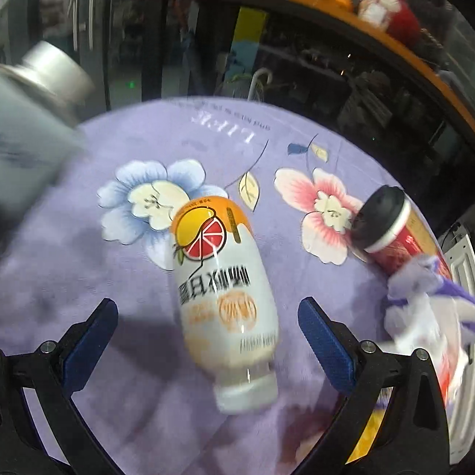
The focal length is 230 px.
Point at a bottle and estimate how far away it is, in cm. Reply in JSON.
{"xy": [225, 299], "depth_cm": 12.9}
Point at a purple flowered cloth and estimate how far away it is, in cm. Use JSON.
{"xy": [147, 403], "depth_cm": 13.2}
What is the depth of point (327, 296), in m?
0.202
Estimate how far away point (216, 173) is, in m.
0.274
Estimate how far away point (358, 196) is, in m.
0.302
